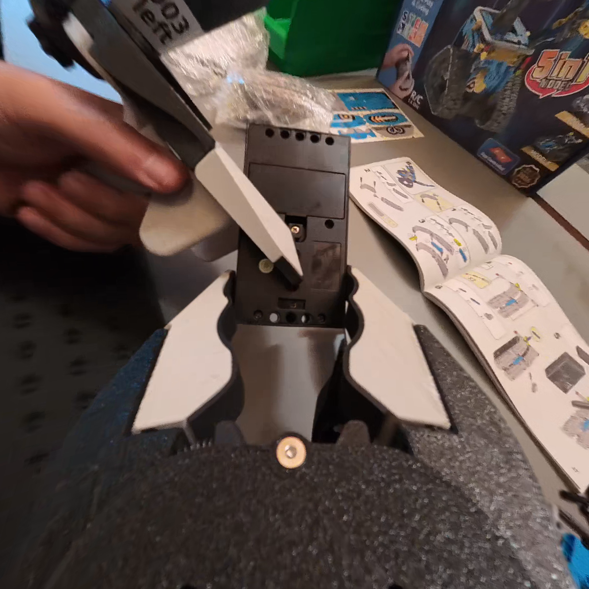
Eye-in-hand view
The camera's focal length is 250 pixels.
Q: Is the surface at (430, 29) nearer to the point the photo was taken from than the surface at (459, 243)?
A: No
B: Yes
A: A
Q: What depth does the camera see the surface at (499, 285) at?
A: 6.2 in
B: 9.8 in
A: B
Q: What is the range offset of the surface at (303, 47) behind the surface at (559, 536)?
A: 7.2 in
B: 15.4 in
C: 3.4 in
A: A
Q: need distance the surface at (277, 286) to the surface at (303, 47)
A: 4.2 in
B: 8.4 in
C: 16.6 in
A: C
